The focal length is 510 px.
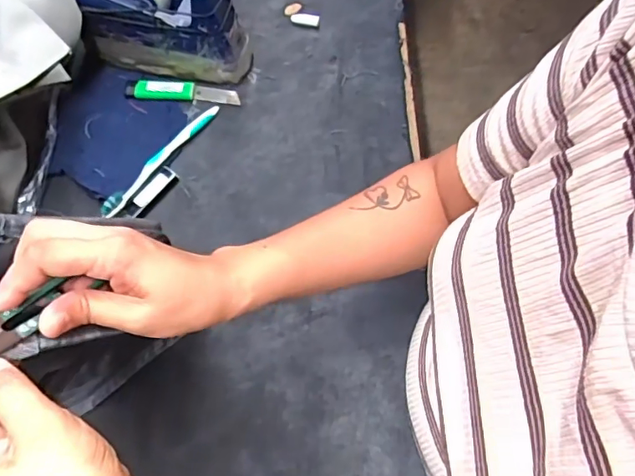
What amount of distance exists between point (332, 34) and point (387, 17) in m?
0.075

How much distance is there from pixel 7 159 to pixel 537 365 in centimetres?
51.2

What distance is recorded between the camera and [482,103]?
5.069 ft

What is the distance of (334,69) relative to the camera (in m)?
0.621

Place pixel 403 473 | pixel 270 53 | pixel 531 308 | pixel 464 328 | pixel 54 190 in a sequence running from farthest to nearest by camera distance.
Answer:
pixel 270 53, pixel 54 190, pixel 403 473, pixel 464 328, pixel 531 308

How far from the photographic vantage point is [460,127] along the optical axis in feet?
4.913

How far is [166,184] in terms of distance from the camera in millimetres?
559

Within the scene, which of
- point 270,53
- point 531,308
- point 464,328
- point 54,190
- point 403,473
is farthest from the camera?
point 270,53

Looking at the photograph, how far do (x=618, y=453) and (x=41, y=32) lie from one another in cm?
53.9

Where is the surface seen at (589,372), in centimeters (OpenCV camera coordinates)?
(11.2, 5.5, 20.9)

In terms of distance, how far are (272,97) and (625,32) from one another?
43.6 centimetres

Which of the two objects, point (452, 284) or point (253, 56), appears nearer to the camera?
point (452, 284)

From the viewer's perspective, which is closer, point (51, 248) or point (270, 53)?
point (51, 248)

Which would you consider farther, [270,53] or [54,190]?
[270,53]

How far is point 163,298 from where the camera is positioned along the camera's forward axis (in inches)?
11.38

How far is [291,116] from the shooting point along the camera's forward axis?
1.965 feet

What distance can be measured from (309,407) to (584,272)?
1.016ft

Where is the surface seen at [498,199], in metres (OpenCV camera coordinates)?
(0.101, -0.022, 0.283)

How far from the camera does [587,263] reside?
223 millimetres

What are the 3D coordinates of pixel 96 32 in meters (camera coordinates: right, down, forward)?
(-0.255, -0.238, 0.588)

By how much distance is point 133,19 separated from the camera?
0.558 meters

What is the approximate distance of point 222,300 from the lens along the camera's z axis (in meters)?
0.314

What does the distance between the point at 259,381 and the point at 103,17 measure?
42.7 centimetres
